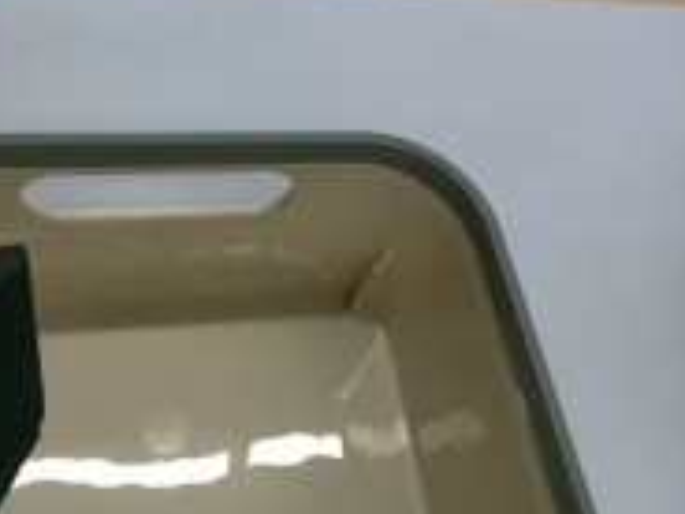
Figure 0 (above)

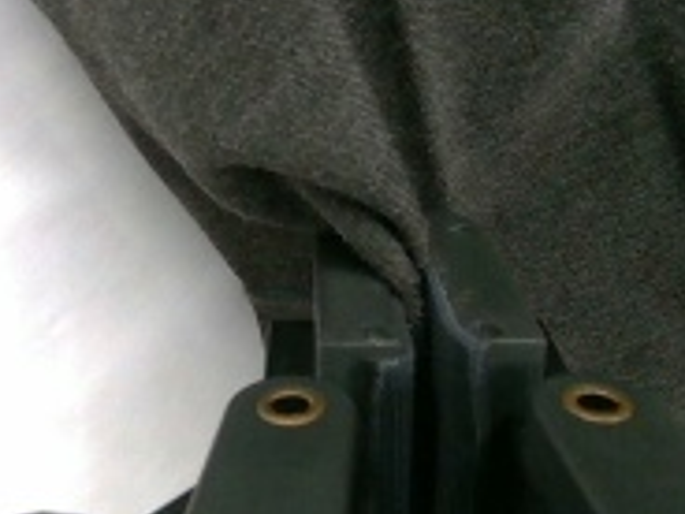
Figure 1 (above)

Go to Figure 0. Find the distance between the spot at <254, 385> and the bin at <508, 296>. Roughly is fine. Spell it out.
One hundred six millimetres
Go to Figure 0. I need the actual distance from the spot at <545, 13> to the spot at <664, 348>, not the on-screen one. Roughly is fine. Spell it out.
Two hundred millimetres
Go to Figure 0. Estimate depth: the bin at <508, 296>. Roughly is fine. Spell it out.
Two hundred thirty-seven millimetres
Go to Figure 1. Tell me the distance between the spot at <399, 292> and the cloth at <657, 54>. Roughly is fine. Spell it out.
Eighty-one millimetres
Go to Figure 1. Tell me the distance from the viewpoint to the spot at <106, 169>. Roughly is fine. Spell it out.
One hundred forty millimetres
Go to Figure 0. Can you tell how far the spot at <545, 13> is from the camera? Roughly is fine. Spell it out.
Four hundred forty-six millimetres
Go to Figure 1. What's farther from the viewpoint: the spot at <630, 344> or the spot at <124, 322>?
The spot at <630, 344>
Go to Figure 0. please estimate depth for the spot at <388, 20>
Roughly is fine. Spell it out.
Four hundred thirteen millimetres
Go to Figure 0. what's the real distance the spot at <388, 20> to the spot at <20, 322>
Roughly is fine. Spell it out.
Three hundred fifty-eight millimetres
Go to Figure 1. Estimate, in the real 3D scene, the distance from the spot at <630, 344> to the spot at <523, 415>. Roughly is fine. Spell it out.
Eighty-five millimetres
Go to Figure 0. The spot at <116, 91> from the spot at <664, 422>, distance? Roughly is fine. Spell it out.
Two hundred seventy millimetres
